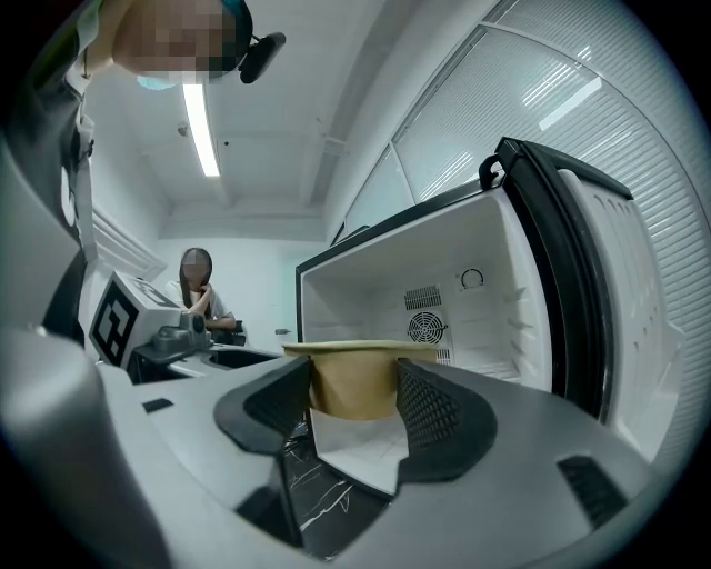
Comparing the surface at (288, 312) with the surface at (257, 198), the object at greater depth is the surface at (257, 198).
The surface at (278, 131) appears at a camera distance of 1.7 m.
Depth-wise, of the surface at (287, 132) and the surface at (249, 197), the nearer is the surface at (287, 132).
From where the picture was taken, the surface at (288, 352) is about 0.1 m away.
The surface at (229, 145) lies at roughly 1.6 m from the camera.
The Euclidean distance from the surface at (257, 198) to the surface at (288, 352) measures 3.5 m.
